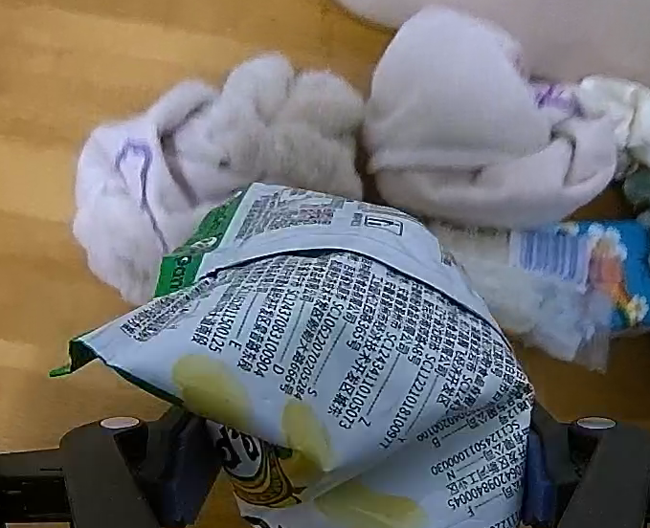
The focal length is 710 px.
What's the depth to the surface at x=166, y=487? A rough figure will do. Depth: 10 centimetres.
Give me the range from the camera to the surface at x=405, y=61. A rough figure will do. That's 24 centimetres.
Looking at this photo, what's the depth of the surface at x=420, y=414? A rough figure will do. About 11 centimetres.
Is the distance from the camera to the surface at x=504, y=495 greater than the distance to the surface at x=15, y=128? no
Can you see whether the surface at x=286, y=122 or the surface at x=532, y=53 is farther from the camera? That would be the surface at x=532, y=53.
dist the surface at x=286, y=122 to the surface at x=420, y=414? A rough figure will do. About 14 centimetres.
Roughly how far is the surface at x=405, y=61 from the surface at x=15, y=128 in the actual scene? A rough figure will do. Straight line: 15 centimetres.
